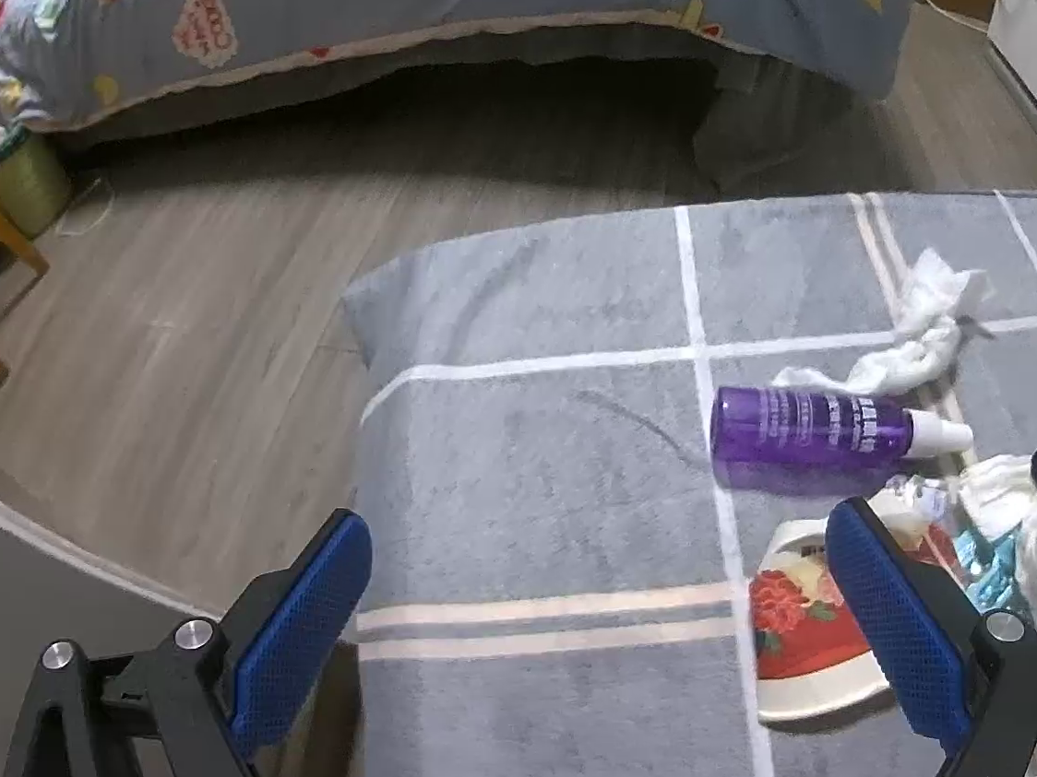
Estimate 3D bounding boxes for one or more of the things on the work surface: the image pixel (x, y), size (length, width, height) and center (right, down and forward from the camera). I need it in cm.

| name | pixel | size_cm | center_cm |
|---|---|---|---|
| purple spray bottle | [770, 425] | [12.7, 2.8, 2.9] | [14.1, 2.4, 21.3] |

